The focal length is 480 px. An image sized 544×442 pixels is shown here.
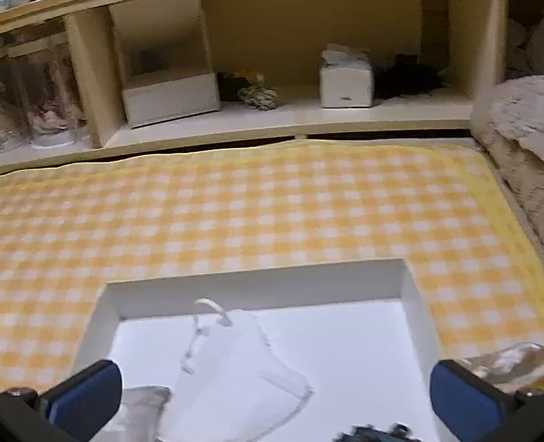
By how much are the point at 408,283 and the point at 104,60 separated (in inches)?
25.82

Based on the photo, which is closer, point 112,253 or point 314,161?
point 112,253

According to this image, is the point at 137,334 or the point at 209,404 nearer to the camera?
the point at 209,404

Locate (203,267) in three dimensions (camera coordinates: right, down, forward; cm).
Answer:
(-8.0, 5.5, 55.4)

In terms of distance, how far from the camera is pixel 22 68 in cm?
84.4

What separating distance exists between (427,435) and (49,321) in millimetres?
419

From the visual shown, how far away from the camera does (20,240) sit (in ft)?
2.065

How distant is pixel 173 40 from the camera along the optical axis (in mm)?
872

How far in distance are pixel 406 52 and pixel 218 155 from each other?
0.475m

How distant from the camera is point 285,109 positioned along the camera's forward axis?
84.8cm

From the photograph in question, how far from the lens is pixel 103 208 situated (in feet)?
2.221

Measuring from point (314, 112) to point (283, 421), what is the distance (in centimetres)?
58.3

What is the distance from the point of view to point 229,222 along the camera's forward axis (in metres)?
0.618

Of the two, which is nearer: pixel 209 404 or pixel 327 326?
pixel 209 404

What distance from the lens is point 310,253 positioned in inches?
21.79

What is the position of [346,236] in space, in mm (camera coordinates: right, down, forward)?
(90, 18, 570)

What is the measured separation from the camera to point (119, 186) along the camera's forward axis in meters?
0.719

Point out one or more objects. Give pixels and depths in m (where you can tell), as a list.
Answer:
- white mask (238,378): 0.414 m
- clear wrapper (508,365)
- white box (418,307): 0.421 m
- yellow checked cloth (283,211): 0.623 m
